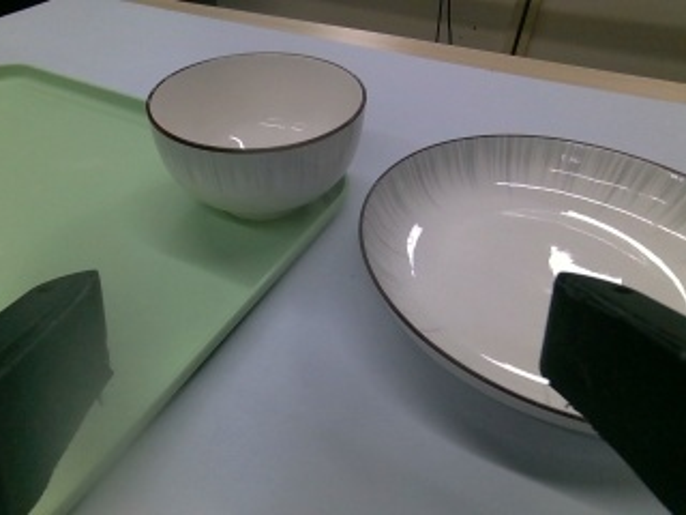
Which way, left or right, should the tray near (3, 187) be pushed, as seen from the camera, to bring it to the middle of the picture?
Right.
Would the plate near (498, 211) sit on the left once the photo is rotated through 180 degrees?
Yes.
